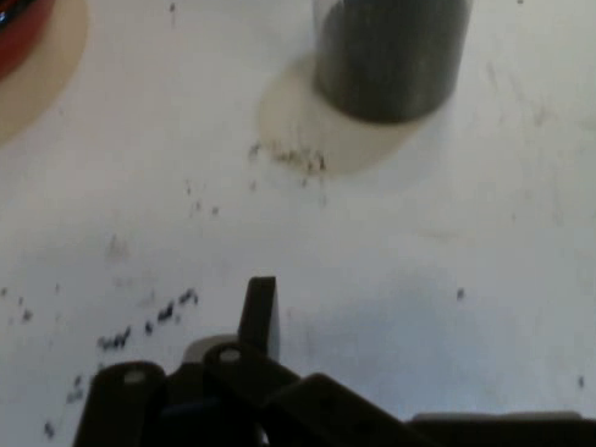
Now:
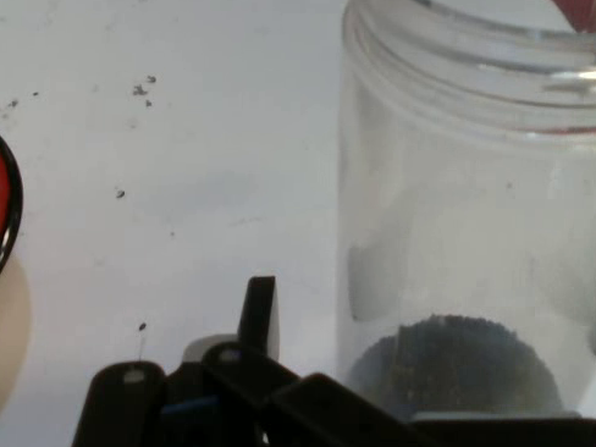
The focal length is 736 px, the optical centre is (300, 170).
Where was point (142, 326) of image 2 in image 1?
[172, 9]
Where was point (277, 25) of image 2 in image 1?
out of view
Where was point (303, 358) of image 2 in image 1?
[294, 23]
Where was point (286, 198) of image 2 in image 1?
out of view
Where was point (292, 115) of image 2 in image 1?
out of view
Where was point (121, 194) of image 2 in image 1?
out of view
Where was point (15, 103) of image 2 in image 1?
out of view
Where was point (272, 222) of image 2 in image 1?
out of view
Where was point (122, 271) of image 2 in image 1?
out of view
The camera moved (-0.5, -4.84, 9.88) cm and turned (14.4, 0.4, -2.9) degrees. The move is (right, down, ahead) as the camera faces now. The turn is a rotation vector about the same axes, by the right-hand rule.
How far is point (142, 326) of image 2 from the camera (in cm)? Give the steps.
Match in image 1: (172, 9)
Lens distortion: small
With the camera's turn undone = (172, 9) rotated by (-14.4, -0.4, 2.9) degrees = (173, 190)
Parallax in y = 190 − 326 = -136 px
Pixels from centre = 190 − 170 = 20 px
Depth = (focal length × move down − pixels from centre × move ahead) / parallax = (736 × (-4.84) − 20 × 9.88) / (-136) = (-3562.24 − 197.6) / (-136) = -3759.84 / (-136) = 27.6 cm
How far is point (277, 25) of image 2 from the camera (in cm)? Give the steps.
Match in image 1: out of view, so can't triangulate
Depth ≈ 42.4 cm
